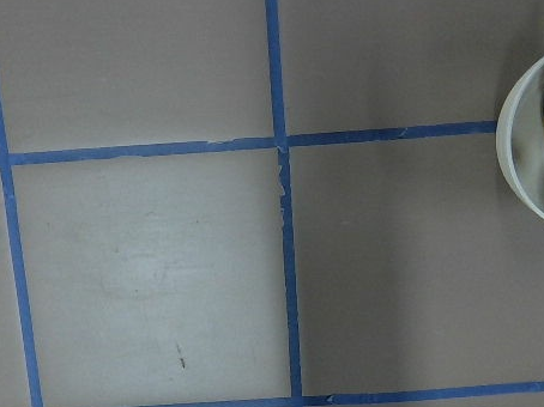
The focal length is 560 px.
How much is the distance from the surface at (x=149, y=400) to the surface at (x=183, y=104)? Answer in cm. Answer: 27.1 cm
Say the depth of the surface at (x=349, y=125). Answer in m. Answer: 0.477 m
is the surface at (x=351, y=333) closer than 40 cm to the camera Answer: nope
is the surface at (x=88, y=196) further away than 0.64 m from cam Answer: nope
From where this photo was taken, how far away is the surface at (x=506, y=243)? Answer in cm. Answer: 49.6 cm
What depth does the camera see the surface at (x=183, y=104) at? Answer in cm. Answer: 47.0 cm
